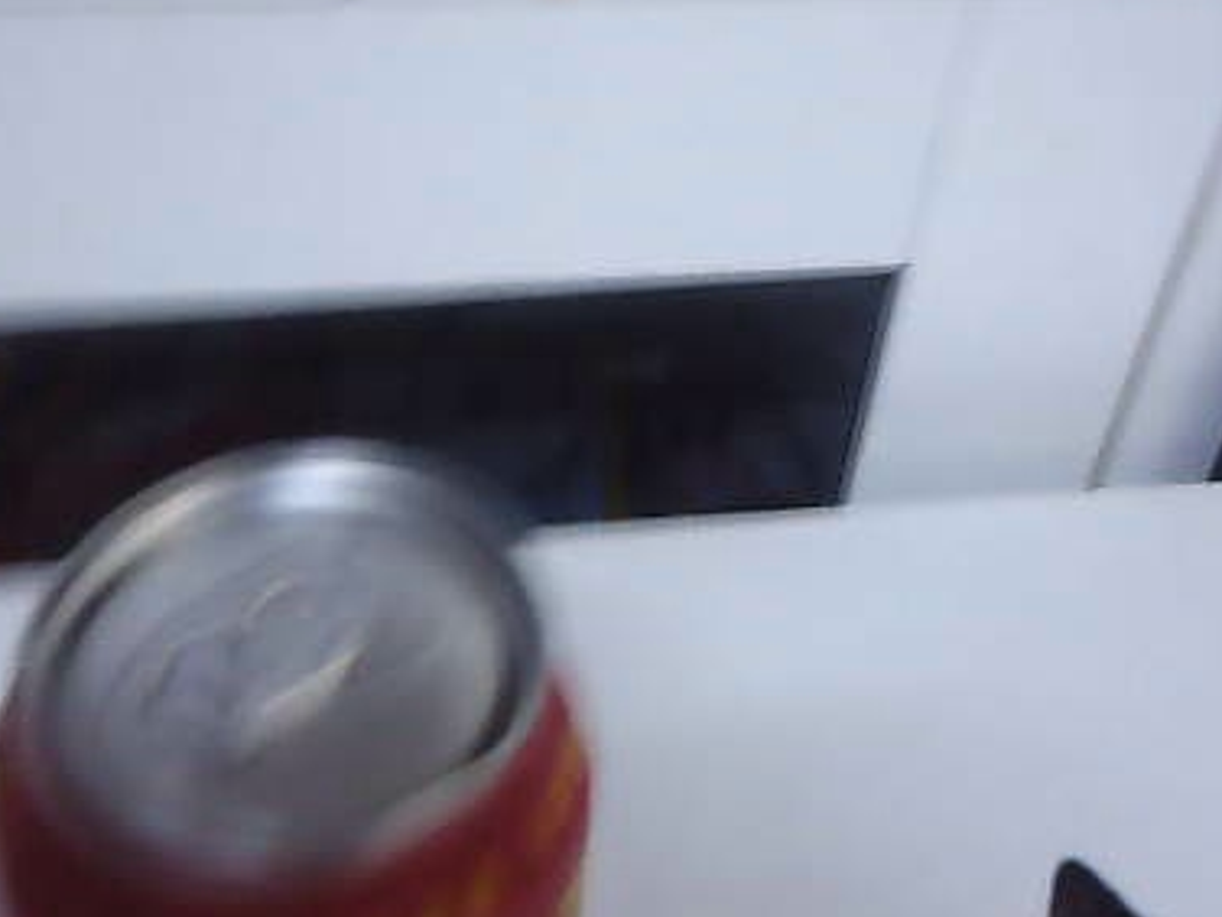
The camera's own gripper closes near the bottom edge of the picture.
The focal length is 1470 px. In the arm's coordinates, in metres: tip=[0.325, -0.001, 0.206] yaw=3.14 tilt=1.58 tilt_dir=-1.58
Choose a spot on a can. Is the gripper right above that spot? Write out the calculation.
Can: pixel (294, 821)
Going straight down, the gripper lands: below the picture
Error right in the picture ~ -0.018 m
Error up in the picture ~ 0.030 m
Picture right, in the arm's axes = (cos(yaw), sin(yaw)) = (cos(3.14), sin(3.14)) = (-1.000, 0.002)
Picture up, in the arm's axes = (-sin(yaw), cos(yaw)) = (-0.002, -1.000)
Move = error right * picture right + error up * picture up = -0.018 * (-1.000, 0.002) + 0.030 * (-0.002, -1.000) = (0.018, -0.030) m
Target = tip + move = (0.325, -0.001) + (0.018, -0.030) = (0.343, -0.031) m
Length of the move = sqrt(0.018**2 + (-0.030)**2) = 0.035 m
Lined up (within 0.02 m)? 0.035 >= 0.02, so no
